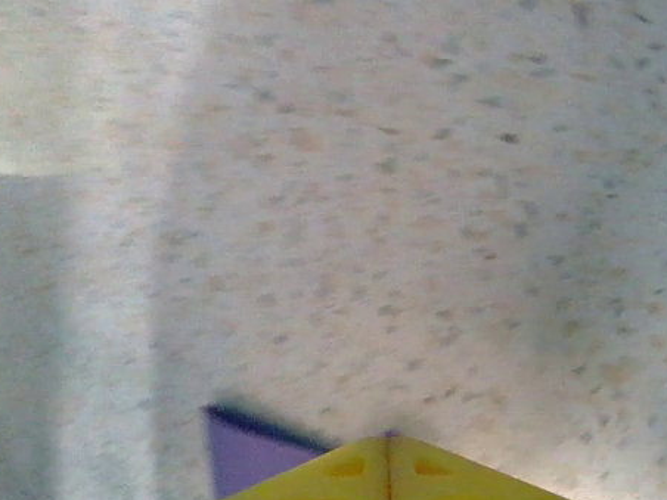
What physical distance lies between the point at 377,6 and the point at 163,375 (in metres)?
0.14

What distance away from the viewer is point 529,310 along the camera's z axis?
0.10 meters

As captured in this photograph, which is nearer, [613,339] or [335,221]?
[613,339]

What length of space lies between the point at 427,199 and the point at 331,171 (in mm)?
26

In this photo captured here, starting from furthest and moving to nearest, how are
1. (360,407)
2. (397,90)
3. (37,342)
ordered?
(37,342) > (360,407) > (397,90)

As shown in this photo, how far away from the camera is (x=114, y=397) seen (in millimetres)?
224

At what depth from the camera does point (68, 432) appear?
0.26m

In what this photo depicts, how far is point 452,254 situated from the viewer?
114 mm

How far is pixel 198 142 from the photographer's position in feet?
0.53

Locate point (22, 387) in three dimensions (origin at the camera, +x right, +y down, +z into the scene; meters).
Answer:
(-0.147, 0.065, 0.286)

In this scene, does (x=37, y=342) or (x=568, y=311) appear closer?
(x=568, y=311)

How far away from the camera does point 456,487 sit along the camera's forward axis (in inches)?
2.80

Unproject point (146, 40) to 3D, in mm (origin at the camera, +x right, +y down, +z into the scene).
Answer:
(-53, -60, 171)

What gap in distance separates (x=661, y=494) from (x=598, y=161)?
0.06 meters

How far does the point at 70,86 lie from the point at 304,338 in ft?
0.42

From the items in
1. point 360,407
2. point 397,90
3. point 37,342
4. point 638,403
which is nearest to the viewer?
point 638,403

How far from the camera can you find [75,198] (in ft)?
0.71

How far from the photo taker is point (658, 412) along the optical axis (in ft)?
0.30

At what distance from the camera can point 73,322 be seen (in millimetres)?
236

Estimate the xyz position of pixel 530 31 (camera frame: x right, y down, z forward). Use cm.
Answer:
(3.4, -3.7, 9.6)

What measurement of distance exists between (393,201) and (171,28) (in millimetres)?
86

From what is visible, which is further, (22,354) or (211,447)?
(22,354)

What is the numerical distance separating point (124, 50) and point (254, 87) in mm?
59
